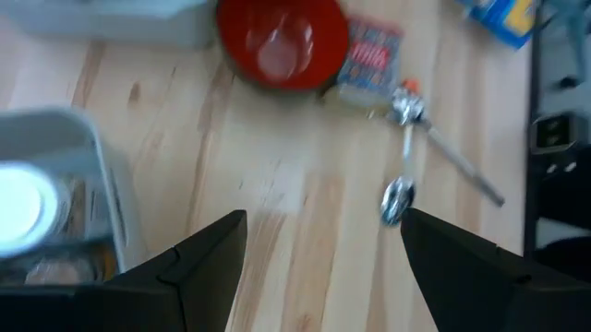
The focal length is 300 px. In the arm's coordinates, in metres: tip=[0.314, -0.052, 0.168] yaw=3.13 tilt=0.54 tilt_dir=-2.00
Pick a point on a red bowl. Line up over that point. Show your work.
Red bowl: at (281, 41)
Where the gripper would land: (265, 215)
Offset right in the picture ≈ 0.009 m
Offset up in the picture ≈ 0.160 m
Picture right, in the arm's axes = (cos(yaw), sin(yaw)) = (cos(3.13), sin(3.13)) = (-1.000, 0.012)
Picture up, in the arm's axes = (-sin(yaw), cos(yaw)) = (-0.012, -1.000)
Move = offset right × picture right + offset up × picture up = 0.009 × (-1.000, 0.012) + 0.160 × (-0.012, -1.000) = (-0.011, -0.160) m
Goal = tip + move = (0.314, -0.052) + (-0.011, -0.160) = (0.303, -0.212) m
Length of the move = √((-0.011)² + (-0.160)²) = 0.160 m
Lined up to begin with (within 0.02 m)? 0.160 ≥ 0.02, so no
